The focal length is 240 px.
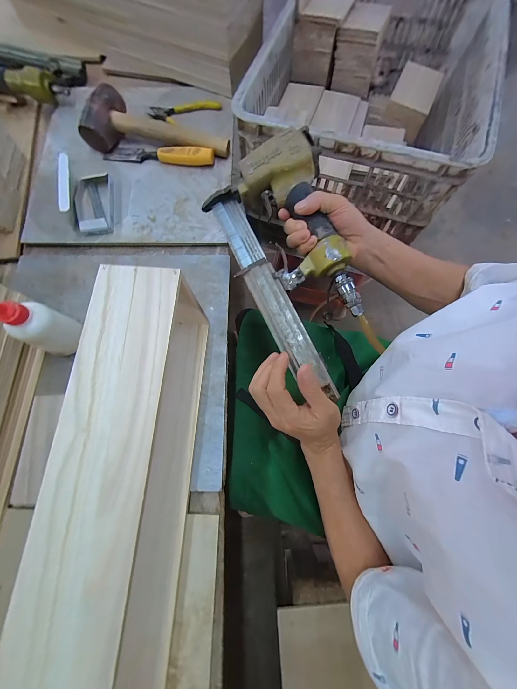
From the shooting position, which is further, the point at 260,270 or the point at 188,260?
the point at 188,260

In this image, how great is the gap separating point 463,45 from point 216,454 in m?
1.069

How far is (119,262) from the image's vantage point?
45.3 cm

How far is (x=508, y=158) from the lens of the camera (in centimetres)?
134.2

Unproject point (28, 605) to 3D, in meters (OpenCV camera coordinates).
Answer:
(-0.176, 0.201, 0.182)

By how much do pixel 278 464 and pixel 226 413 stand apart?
13.6 centimetres

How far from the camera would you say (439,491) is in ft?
0.519

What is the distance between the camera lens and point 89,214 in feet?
1.554

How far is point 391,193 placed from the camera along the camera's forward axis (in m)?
0.438

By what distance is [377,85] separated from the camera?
70.5 cm

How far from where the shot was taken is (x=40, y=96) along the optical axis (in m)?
0.501

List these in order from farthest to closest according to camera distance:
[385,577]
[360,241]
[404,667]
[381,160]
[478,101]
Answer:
[478,101] > [381,160] > [360,241] > [385,577] > [404,667]

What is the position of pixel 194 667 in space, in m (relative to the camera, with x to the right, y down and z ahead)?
(-0.080, 0.404, 0.297)

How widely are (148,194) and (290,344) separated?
1.432ft

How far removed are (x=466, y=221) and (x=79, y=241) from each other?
182.6 centimetres

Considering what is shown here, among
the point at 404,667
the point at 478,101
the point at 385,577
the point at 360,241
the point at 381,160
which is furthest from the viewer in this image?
the point at 478,101

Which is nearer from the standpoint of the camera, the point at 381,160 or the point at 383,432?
the point at 383,432

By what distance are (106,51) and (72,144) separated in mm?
274

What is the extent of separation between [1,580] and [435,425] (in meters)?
0.566

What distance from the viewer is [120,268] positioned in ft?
0.841

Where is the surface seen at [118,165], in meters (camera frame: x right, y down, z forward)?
(-0.289, -0.370, 0.490)

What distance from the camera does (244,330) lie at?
0.637 meters

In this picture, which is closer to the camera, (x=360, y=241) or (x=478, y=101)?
(x=360, y=241)
